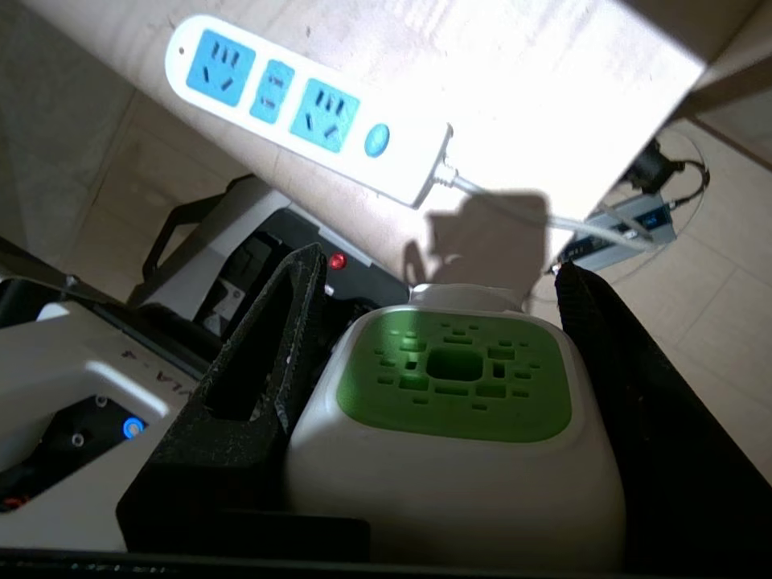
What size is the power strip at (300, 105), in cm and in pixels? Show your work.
Physical span ≈ 18.7 cm
Opposite edges: (168, 45), (435, 167)
Apparent span = √((435 - 168)² + (167 - 45)²) = 294 px
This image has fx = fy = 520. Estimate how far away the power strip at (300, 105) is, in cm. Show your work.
Depth = focal length · physical span / apparent span = 520 · 18.7 / 294 = 33.1 cm
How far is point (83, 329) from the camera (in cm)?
38.1
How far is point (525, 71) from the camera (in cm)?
33.0
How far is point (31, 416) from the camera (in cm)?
31.5
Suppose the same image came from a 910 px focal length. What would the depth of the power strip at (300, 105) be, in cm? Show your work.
Depth = focal length · physical span / apparent span = 910 · 18.7 / 294 = 57.9 cm
